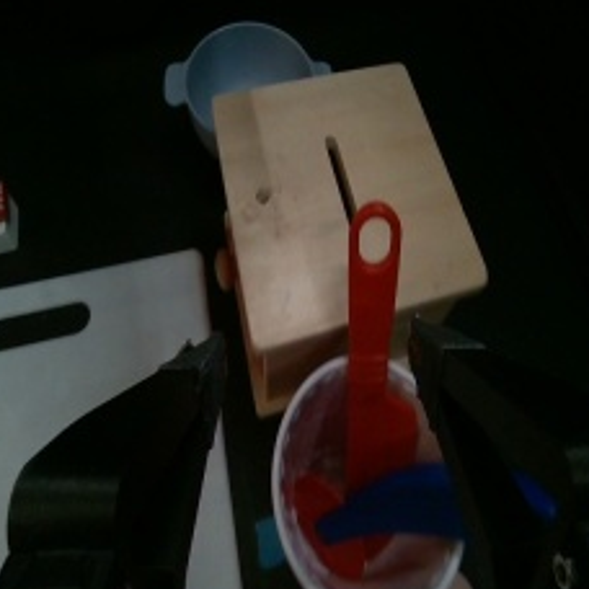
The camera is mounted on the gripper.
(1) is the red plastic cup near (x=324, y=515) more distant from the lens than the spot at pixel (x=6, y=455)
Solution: No.
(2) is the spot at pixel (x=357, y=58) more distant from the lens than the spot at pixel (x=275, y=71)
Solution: Yes.
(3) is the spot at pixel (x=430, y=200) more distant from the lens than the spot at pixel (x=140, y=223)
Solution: No.
